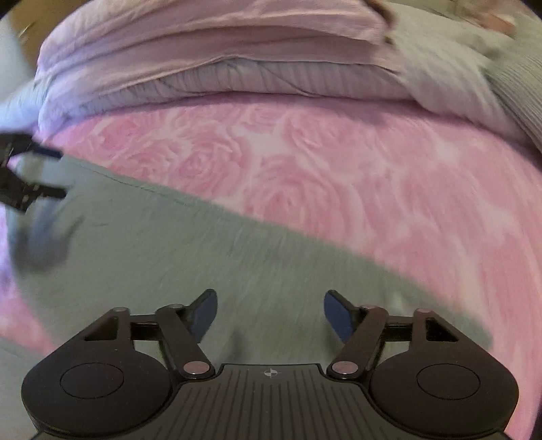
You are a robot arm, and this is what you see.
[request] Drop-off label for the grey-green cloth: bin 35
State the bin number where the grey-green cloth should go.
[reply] Bin 35
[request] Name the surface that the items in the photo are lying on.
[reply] A bed with a pink patterned cover
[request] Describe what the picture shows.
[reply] A grey-green piece of cloth lies on a pink patterned bed cover with folded pale lilac bedding behind it, with black gripper fingers at the bottom and another dark gripper at the left edge.
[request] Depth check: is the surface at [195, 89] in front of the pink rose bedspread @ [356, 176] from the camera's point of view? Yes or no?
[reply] No.
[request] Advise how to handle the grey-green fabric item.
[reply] Pinch it gently by an edge and lift it slowly so it doesn't bunch up or drag the bedding along.
